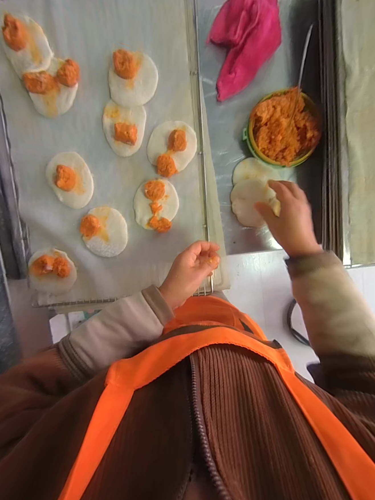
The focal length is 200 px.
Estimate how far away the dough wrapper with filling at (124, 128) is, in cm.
38.7
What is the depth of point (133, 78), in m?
0.367
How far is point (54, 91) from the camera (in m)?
0.363
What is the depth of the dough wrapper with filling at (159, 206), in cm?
40.9
